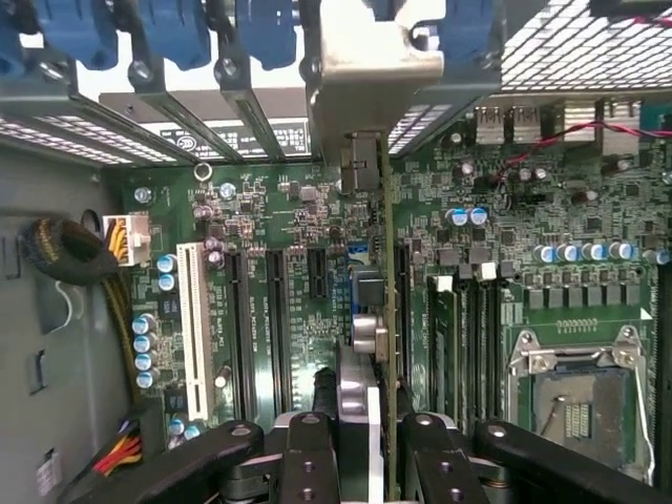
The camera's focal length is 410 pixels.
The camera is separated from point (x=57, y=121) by 0.117 meters.
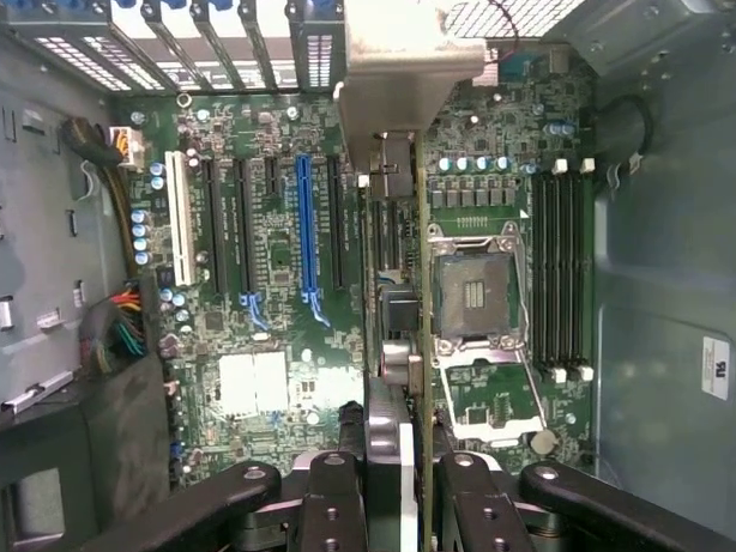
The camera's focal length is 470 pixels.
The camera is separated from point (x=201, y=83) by 0.290 meters.
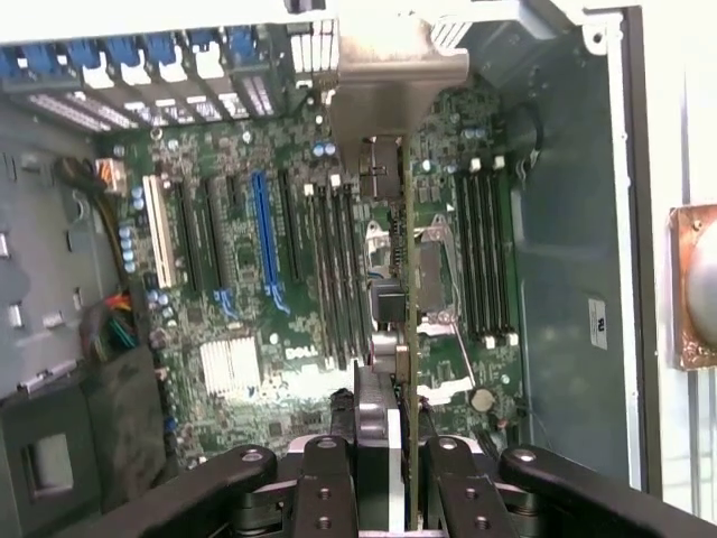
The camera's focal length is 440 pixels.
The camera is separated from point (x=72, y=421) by 0.240 meters.
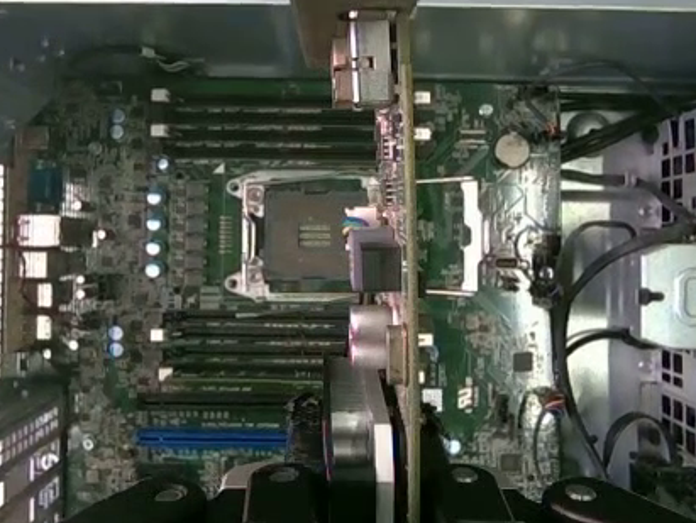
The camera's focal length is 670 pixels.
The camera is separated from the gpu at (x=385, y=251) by 0.132 meters.
